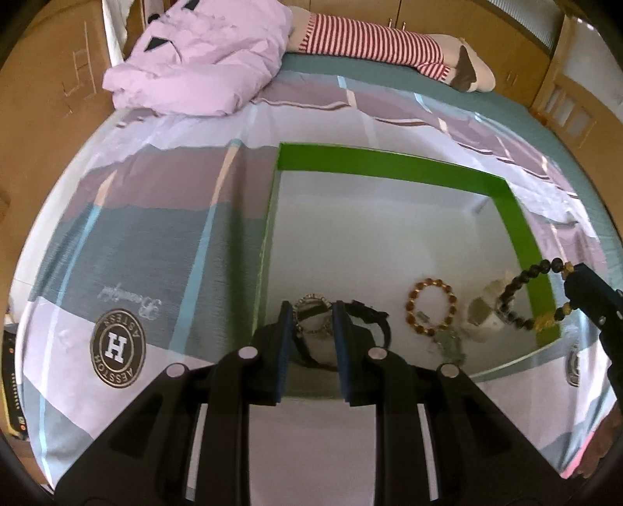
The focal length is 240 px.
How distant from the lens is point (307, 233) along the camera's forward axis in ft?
0.80

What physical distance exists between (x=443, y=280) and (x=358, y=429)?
0.17 metres

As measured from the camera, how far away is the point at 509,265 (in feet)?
0.71

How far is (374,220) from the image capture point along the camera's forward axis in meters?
0.26

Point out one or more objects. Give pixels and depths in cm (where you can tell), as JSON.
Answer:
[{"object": "silver chain bracelet", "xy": [312, 308]}, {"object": "greenish chain", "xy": [450, 343]}, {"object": "black watch", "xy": [370, 317], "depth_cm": 18.0}, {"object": "amber bead bracelet", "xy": [430, 306]}, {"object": "patchwork sheet", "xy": [156, 241], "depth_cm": 22.9}, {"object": "red-striped plush bolster", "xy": [370, 39]}]

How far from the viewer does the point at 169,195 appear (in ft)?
0.86

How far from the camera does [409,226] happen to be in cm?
25.9

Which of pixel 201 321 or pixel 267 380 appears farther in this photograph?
pixel 201 321

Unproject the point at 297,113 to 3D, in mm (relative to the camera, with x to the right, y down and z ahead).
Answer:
(-25, -237, 376)

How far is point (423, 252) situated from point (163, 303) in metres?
0.27

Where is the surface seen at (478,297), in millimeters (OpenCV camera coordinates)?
(171, 52, 199)

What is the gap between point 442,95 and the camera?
535 mm

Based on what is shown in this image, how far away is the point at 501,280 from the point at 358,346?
0.19 m

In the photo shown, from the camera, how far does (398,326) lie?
20.1cm

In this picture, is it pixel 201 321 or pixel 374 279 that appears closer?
pixel 201 321

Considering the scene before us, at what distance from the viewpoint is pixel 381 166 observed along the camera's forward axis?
22.8 cm

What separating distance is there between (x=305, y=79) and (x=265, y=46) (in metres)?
0.13

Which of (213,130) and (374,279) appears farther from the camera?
(213,130)
